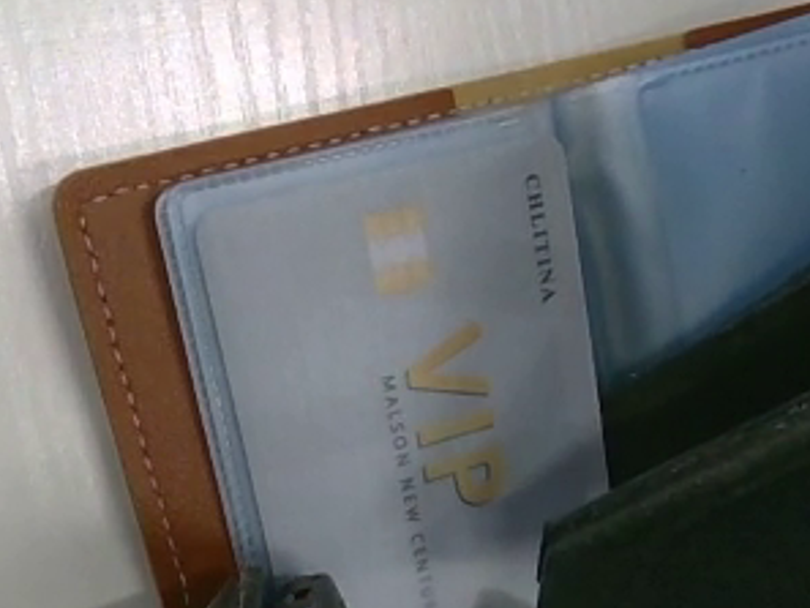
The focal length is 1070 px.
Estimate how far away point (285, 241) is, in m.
0.140
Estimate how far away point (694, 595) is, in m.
0.129
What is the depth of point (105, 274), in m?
0.139
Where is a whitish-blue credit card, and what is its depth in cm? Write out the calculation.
Pixel: (383, 309)
Endpoints: (224, 489), (596, 403)
Span in pixels = √((596 − 224)² + (489 − 403)²) = 382 px
True span ≈ 5.7 cm
Distance from the camera = focal length × true span ÷ span in pixels = 1070 × 5.7 ÷ 382 = 16.0 cm
